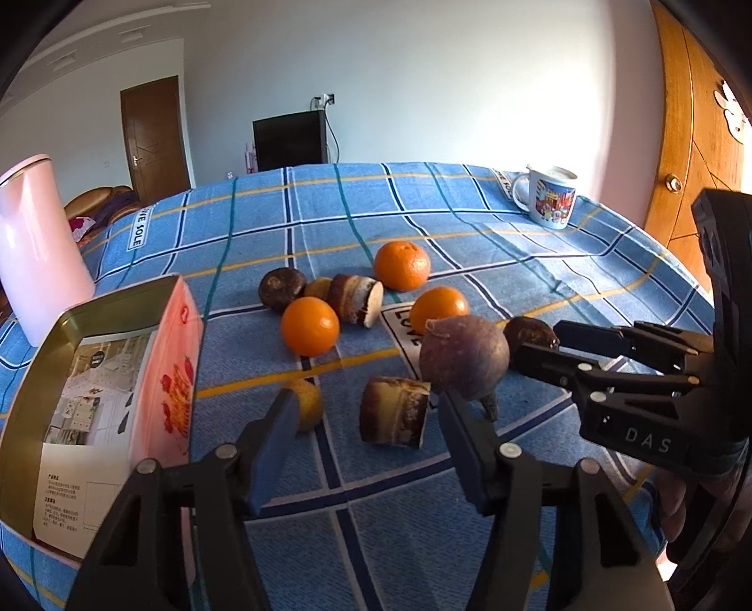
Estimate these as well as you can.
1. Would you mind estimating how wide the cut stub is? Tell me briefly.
The cut stub measures 2.9 centimeters across.
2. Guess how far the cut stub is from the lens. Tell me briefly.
The cut stub sits 11.8 centimeters from the camera.
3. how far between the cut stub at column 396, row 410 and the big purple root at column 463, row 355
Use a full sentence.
The big purple root lies at a distance from the cut stub of about 3.9 centimeters.
